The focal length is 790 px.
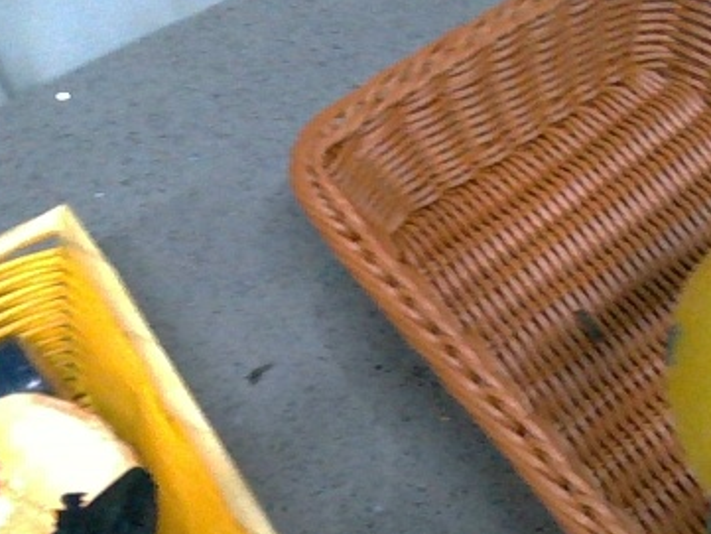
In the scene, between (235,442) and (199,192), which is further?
(199,192)

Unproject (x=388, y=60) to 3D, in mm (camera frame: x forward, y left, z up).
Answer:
(432, -18, 109)

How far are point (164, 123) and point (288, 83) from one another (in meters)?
0.068

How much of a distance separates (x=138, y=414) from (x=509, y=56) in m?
0.218

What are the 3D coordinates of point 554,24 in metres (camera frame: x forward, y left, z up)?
(0.362, -0.088, 0.106)

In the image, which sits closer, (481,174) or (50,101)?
(481,174)

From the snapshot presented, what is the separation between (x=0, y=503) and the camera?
9.43 inches

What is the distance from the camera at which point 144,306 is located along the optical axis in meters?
0.355

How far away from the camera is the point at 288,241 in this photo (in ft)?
1.218

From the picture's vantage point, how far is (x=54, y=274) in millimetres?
307

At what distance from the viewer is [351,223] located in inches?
11.56

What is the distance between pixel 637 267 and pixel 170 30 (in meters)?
0.282

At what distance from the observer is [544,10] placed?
0.353 meters

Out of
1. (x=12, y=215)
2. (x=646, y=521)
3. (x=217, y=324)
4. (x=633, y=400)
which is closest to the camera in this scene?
(x=646, y=521)

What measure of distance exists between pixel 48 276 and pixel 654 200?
0.263 m

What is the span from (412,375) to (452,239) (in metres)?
0.065

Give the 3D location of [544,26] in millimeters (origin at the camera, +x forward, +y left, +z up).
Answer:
(360, -83, 105)

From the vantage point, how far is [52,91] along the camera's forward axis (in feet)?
1.408

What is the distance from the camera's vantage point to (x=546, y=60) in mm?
370

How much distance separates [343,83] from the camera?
1.391 feet

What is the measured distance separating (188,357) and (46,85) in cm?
18.8

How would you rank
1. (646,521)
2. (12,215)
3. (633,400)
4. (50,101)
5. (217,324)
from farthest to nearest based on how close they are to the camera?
(50,101), (12,215), (217,324), (633,400), (646,521)

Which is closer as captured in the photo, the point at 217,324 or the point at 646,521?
the point at 646,521
